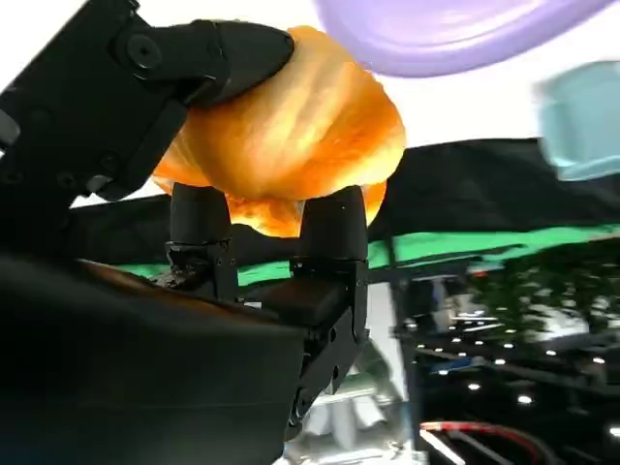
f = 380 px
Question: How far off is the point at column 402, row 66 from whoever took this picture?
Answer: 28.4 cm.

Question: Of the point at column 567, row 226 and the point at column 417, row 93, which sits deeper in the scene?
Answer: The point at column 567, row 226.

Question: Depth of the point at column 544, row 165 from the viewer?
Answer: 81.1 cm.

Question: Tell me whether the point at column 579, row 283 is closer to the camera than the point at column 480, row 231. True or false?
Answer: False.

